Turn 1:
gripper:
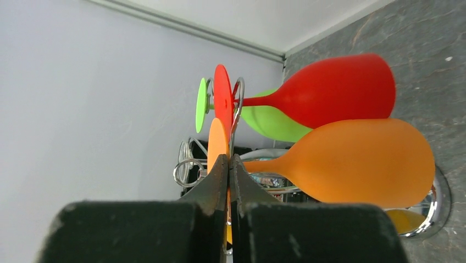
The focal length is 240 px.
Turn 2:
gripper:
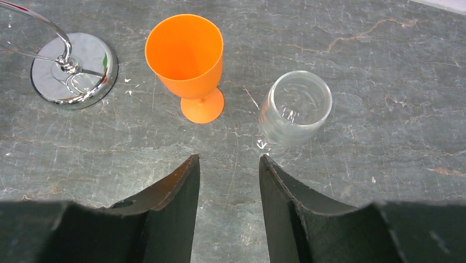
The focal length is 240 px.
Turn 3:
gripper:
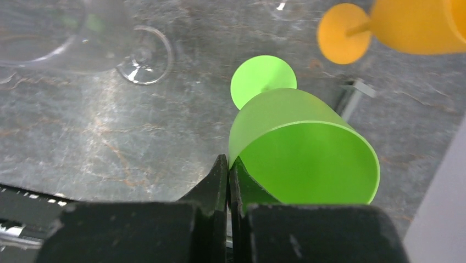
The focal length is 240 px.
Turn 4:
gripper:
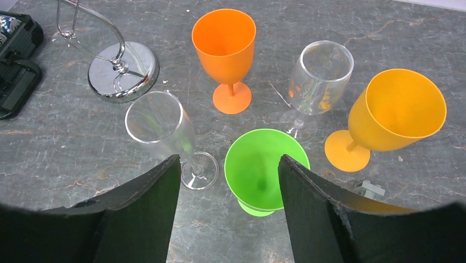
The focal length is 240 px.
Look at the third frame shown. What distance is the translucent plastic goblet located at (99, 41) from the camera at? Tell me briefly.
Approximately 9.9 cm.
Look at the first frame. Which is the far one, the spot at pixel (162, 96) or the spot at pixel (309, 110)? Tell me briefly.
I'd go with the spot at pixel (162, 96).
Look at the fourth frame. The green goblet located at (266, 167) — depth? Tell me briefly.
I'd estimate 32.0 cm.
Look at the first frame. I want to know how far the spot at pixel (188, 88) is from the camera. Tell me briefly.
Close to 75.5 cm.
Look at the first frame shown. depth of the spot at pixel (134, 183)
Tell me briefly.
69.9 cm.
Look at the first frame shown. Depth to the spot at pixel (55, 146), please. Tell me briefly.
It's 62.8 cm away.
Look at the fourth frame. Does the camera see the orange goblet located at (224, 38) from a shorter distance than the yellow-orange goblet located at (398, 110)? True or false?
false
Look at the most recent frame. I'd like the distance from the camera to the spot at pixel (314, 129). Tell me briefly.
The spot at pixel (314, 129) sits about 42.1 cm away.
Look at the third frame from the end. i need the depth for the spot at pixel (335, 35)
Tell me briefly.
Looks like 44.7 cm.
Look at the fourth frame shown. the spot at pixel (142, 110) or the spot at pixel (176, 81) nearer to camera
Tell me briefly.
That's the spot at pixel (142, 110).
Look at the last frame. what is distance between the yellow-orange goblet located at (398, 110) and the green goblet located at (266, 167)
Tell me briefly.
Roughly 18.4 cm in a straight line.
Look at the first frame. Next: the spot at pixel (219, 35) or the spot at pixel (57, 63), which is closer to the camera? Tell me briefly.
The spot at pixel (57, 63) is the nearer one.
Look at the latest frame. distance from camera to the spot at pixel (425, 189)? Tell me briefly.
About 36.9 cm from the camera.
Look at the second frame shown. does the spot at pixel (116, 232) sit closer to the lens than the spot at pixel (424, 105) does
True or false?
true
